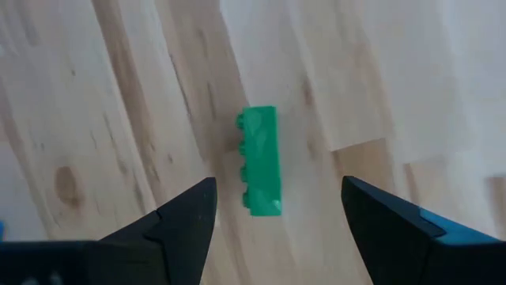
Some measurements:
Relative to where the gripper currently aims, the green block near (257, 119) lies 1.1 cm left and 1.7 cm up.
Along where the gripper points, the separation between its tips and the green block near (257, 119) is 4.6 cm.
